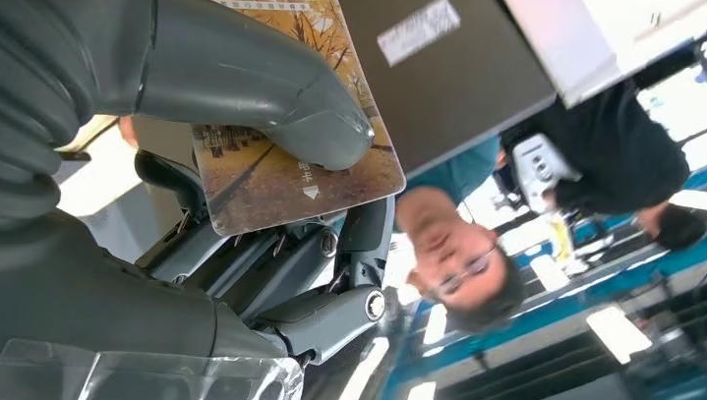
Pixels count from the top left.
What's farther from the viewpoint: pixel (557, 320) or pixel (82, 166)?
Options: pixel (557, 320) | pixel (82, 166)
pixel (557, 320)
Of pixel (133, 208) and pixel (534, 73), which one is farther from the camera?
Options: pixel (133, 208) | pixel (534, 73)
pixel (133, 208)
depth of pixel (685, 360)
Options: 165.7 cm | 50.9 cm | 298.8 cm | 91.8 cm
165.7 cm
